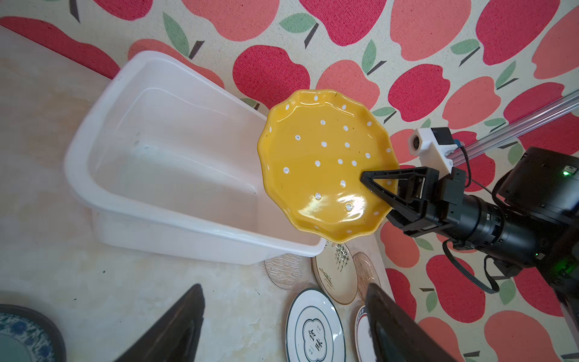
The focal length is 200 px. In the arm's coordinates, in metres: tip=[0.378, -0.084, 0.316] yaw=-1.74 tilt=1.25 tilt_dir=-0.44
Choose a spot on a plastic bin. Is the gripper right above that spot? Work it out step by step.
Plastic bin: at (163, 169)
Spot straight below the gripper: (145, 337)
Offset right in the image ≈ -0.063 m, after correcting for the viewing angle (in raw pixels, the point is right of the landing spot)
Offset up in the image ≈ 0.242 m
Image right, in the arm's axes = (cos(yaw), sin(yaw)) = (cos(-1.74), sin(-1.74)) = (-0.168, -0.986)
Image up, in the arm's axes = (-sin(yaw), cos(yaw)) = (0.986, -0.168)
Move = offset right * image right + offset up * image up = -0.063 * (-0.168, -0.986) + 0.242 * (0.986, -0.168) = (0.249, 0.021) m
Goal = tip + move = (0.378, -0.084) + (0.249, 0.021) = (0.627, -0.063) m
Length of the move = sqrt(0.249^2 + 0.021^2) = 0.250 m
Lined up (within 0.02 m)? 0.250 >= 0.02, so no
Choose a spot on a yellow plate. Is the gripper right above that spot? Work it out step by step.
Yellow plate: at (324, 140)
Spot straight below the gripper: (145, 337)
Offset right in the image ≈ 0.098 m
Offset up in the image ≈ 0.198 m
Image right, in the arm's axes = (cos(yaw), sin(yaw)) = (cos(-1.74), sin(-1.74)) = (-0.168, -0.986)
Image up, in the arm's axes = (-sin(yaw), cos(yaw)) = (0.986, -0.168)
Move = offset right * image right + offset up * image up = 0.098 * (-0.168, -0.986) + 0.198 * (0.986, -0.168) = (0.179, -0.130) m
Goal = tip + move = (0.378, -0.084) + (0.179, -0.130) = (0.557, -0.214) m
Length of the move = sqrt(0.179^2 + (-0.130)^2) = 0.221 m
Lined up (within 0.02 m)? 0.221 >= 0.02, so no
